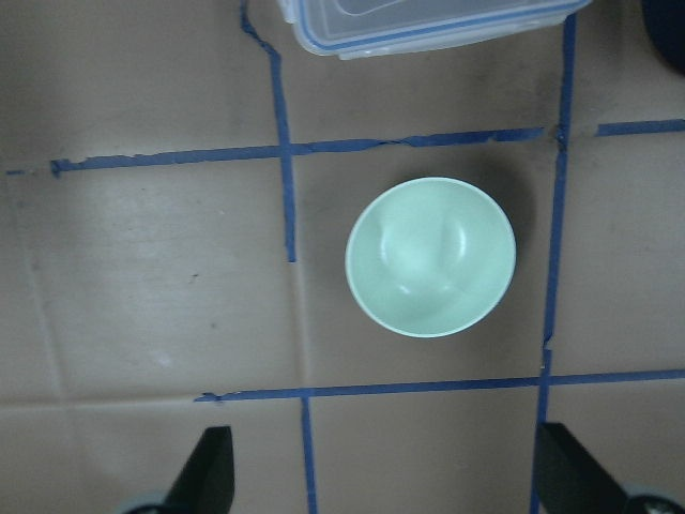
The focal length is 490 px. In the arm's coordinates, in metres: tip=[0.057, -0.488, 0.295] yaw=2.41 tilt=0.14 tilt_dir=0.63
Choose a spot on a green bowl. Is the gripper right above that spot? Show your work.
Green bowl: pixel (431, 252)
Going straight down, the gripper lands at: (368, 249)
Gap right in the picture ≈ 0.058 m
Gap up in the picture ≈ -0.007 m
Picture right, in the arm's axes = (cos(yaw), sin(yaw)) = (cos(2.41), sin(2.41)) = (-0.744, 0.668)
Picture up, in the arm's axes = (-sin(yaw), cos(yaw)) = (-0.668, -0.744)
Move = gap right × picture right + gap up × picture up = 0.058 × (-0.744, 0.668) + (-0.007) × (-0.668, -0.744) = (-0.038, 0.044) m
Goal = tip + move = (0.057, -0.488) + (-0.038, 0.044) = (0.019, -0.444) m
Distance to move = √((-0.038)² + 0.044²) = 0.058 m
Lined up (within 0.02 m)? 0.058 ≥ 0.02, so no
